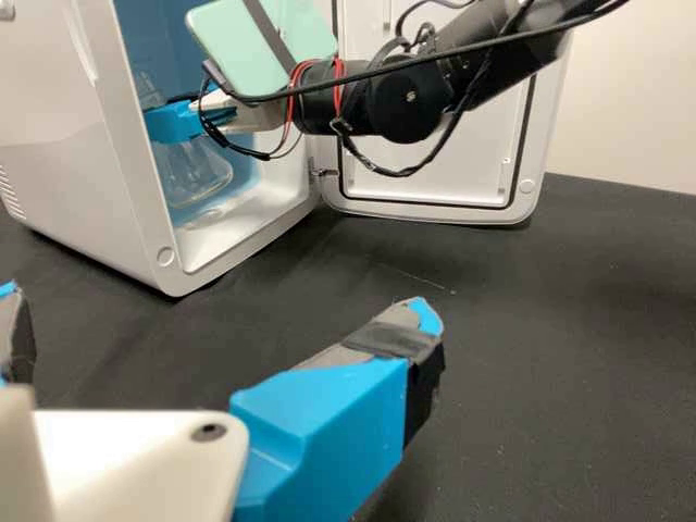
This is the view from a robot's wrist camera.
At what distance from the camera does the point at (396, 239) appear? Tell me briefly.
24.0 inches, roughly.
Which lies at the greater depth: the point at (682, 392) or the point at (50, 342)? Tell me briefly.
The point at (50, 342), I'd say.
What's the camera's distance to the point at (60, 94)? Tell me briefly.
About 16.4 inches from the camera.
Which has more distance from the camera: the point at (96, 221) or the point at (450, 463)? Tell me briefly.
The point at (96, 221) is further away.
